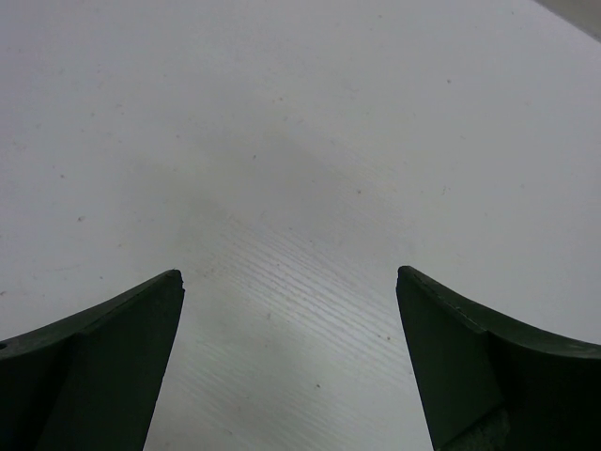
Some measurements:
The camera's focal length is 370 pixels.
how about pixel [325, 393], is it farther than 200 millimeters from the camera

Yes.

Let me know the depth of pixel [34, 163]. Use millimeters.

Depth: 256 millimeters.

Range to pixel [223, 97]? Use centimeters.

29.9 centimeters, roughly.

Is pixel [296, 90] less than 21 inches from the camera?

Yes.

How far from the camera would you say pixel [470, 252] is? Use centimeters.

Pixel [470, 252] sits about 29.6 centimeters away.

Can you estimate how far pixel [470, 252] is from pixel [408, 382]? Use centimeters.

That's roughly 11.4 centimeters.

